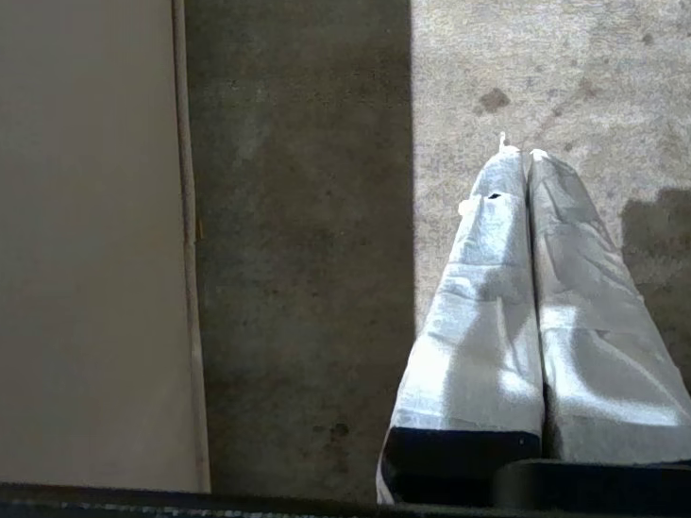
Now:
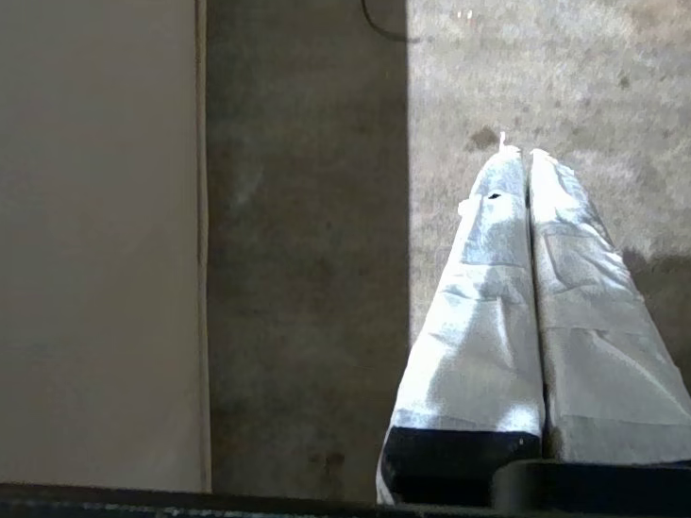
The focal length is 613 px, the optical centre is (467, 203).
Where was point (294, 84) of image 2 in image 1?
[289, 41]
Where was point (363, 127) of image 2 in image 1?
[364, 88]
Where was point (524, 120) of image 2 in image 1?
[537, 80]
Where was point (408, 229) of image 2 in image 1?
[412, 197]
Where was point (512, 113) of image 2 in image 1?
[524, 73]
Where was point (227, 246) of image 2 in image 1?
[222, 215]
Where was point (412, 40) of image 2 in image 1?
out of view
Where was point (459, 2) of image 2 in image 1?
out of view
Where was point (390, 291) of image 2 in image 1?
[394, 261]
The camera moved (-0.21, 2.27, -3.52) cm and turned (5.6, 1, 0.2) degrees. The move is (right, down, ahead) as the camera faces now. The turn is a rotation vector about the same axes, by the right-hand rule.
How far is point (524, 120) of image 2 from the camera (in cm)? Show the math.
Match in image 1: (537, 80)
Lens distortion: small
Corrected for the turn = (537, 80) rotated by (-5.6, -1, -0.2) degrees = (525, 141)
Shift in y = 141 − 120 = 21 px
Pixels from centre = 141 − 203 = -62 px
Depth = (focal length × move down − pixels from centre × move ahead) / shift = (613 × 2.27 − (-62) × (-3.52)) / 21 = (1391.51 − 218.24) / 21 = 1173.27 / 21 = 55.9 cm
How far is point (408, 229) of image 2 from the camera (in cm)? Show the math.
Match in image 1: (412, 197)
Lens distortion: small
Corrected for the turn = (412, 197) rotated by (-5.6, -1, -0.2) degrees = (401, 257)
Shift in y = 257 − 229 = 28 px
Pixels from centre = 257 − 203 = 54 px
Depth = (focal length × move down − pixels from centre × move ahead) / shift = (613 × 2.27 − 54 × (-3.52)) / 28 = (1391.51 − (-190.08)) / 28 = 1581.59 / 28 = 56.5 cm
